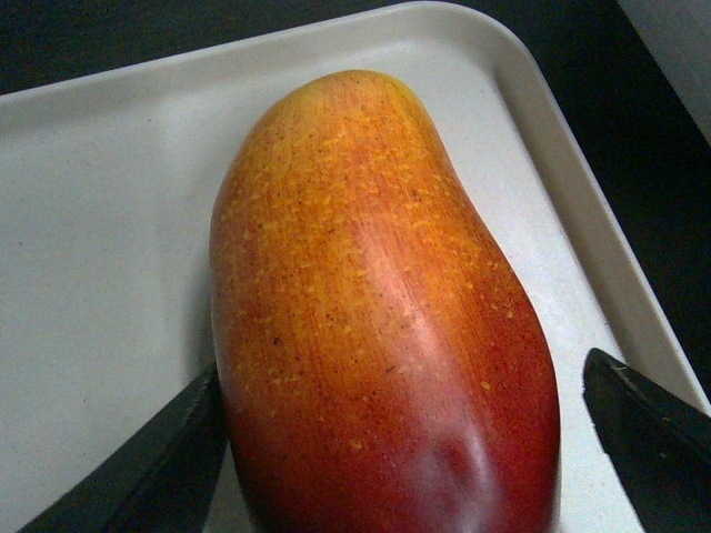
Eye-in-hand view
the spot at pixel (x=86, y=349) camera depth (centimeters):
11.9
closer to viewer the spot at pixel (x=523, y=420) vs the spot at pixel (x=96, y=422):
spot at pixel (x=523, y=420)
greater camera distance (the spot at pixel (x=412, y=375), the spot at pixel (x=204, y=94)):
spot at pixel (x=204, y=94)
